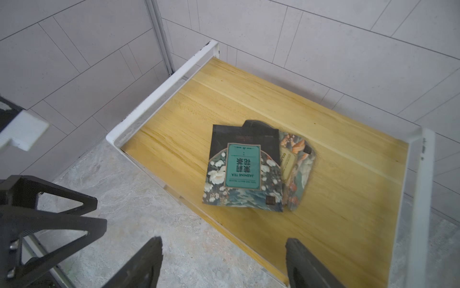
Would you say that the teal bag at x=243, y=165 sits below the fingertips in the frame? No
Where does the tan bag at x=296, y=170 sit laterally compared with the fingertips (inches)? Right 3.1 inches
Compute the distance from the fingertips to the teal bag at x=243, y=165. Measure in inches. Approx. 3.5 inches
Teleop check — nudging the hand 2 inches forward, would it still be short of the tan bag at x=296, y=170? Yes
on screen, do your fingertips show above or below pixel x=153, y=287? Above
